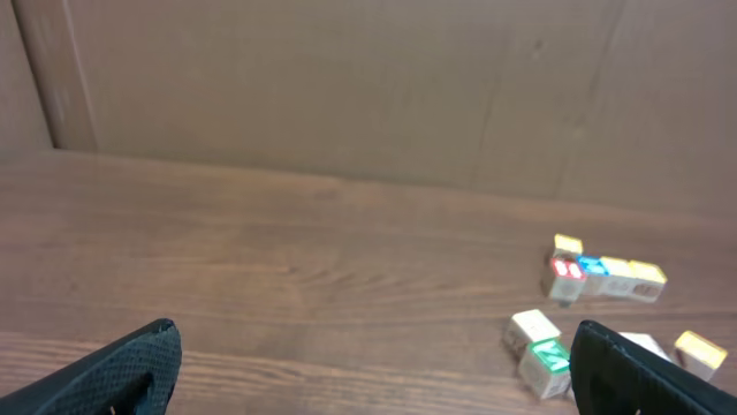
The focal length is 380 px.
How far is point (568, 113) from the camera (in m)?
0.572
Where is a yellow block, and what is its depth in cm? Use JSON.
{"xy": [692, 344], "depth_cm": 32.2}
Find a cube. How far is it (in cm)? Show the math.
Pixel: (564, 278)
Endpoints: (560, 300), (568, 261)
Size in pixels = sqrt((568 - 560)^2 + (300 - 261)^2) = 40 px
Actual size ≈ 4.4 cm
Distance = focal length * actual size / size in pixels = 380 * 4.4 / 40 = 41.8 cm
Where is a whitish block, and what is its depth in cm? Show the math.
Pixel: (531, 329)
Endpoints: (504, 342), (548, 319)
Size in pixels = sqrt((548 - 504)^2 + (342 - 319)^2) = 50 px
Actual size ≈ 4.4 cm
Distance = focal length * actual size / size in pixels = 380 * 4.4 / 50 = 33.4 cm
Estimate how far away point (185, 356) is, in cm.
9.1
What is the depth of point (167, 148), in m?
0.626
